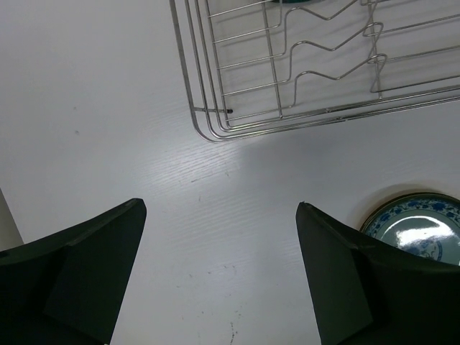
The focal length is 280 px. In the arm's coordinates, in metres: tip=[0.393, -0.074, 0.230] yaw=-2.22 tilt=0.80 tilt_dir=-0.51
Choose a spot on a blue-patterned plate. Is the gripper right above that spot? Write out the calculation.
Blue-patterned plate: pixel (419, 223)
Going straight down, the gripper lands at: (250, 172)
Gap right in the picture ≈ 0.202 m
Gap up in the picture ≈ -0.055 m
Picture right, in the arm's axes = (cos(yaw), sin(yaw)) = (cos(-2.22), sin(-2.22)) = (-0.605, -0.797)
Picture up, in the arm's axes = (-sin(yaw), cos(yaw)) = (0.797, -0.605)
Move = gap right × picture right + gap up × picture up = 0.202 × (-0.605, -0.797) + (-0.055) × (0.797, -0.605) = (-0.166, -0.128) m
Goal = tip + move = (0.393, -0.074) + (-0.166, -0.128) = (0.227, -0.202) m
Length of the move = √((-0.166)² + (-0.128)²) = 0.210 m
Lined up (within 0.02 m)? 0.210 ≥ 0.02, so no
